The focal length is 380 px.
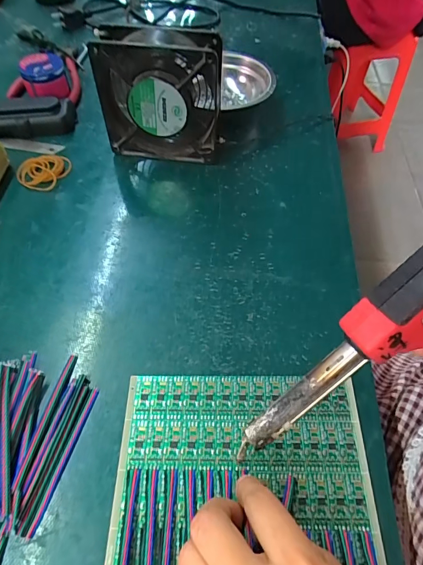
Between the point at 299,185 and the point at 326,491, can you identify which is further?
the point at 299,185

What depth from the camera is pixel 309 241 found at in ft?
1.193

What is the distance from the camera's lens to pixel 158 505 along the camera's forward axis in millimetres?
239

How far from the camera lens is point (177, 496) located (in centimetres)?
24.1

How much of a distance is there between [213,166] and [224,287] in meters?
0.160

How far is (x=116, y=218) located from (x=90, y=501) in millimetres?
246

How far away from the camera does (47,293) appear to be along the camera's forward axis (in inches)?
12.88

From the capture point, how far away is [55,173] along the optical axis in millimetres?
400

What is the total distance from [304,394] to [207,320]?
0.385 feet

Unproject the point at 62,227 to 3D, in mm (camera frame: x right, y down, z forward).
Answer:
(-147, -54, 370)

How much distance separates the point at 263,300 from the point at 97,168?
9.40 inches

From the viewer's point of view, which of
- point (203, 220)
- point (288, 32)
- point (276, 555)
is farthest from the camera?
point (288, 32)

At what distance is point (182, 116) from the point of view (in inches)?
14.91

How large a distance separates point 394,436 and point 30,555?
1.078 ft

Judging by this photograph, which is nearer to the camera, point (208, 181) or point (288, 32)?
point (208, 181)

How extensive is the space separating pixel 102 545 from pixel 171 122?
361mm

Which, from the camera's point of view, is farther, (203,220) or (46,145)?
(46,145)

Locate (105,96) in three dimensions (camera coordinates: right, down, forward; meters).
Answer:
(-0.107, -0.188, 0.379)

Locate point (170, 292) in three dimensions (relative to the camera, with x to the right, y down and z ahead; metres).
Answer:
(-0.036, 0.008, 0.331)

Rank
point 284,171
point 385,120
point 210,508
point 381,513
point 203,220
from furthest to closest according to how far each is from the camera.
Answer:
point 385,120 > point 284,171 > point 203,220 > point 381,513 > point 210,508

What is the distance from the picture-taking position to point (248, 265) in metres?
0.349

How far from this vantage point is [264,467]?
25.0cm

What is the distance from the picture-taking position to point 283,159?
0.434 metres
